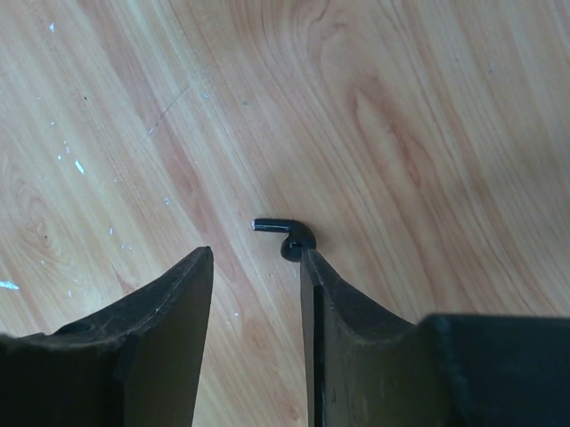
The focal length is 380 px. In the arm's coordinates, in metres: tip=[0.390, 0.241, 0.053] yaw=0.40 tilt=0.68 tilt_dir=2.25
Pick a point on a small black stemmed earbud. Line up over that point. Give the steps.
Small black stemmed earbud: pixel (293, 242)
Spot straight below the gripper: (270, 233)
Offset right in the picture ≈ 0.011 m
Offset up in the picture ≈ -0.002 m
Picture right, in the arm's axes = (cos(yaw), sin(yaw)) = (cos(0.40), sin(0.40)) = (0.921, 0.389)
Picture up, in the arm's axes = (-sin(yaw), cos(yaw)) = (-0.389, 0.921)
Move = offset right × picture right + offset up × picture up = 0.011 × (0.921, 0.389) + (-0.002) × (-0.389, 0.921) = (0.011, 0.002) m
New position = tip + move = (0.390, 0.241) + (0.011, 0.002) = (0.401, 0.243) m
Distance to move = √(0.011² + 0.002²) = 0.011 m
Lined up before the move (within 0.02 m)? 0.011 < 0.02, so yes
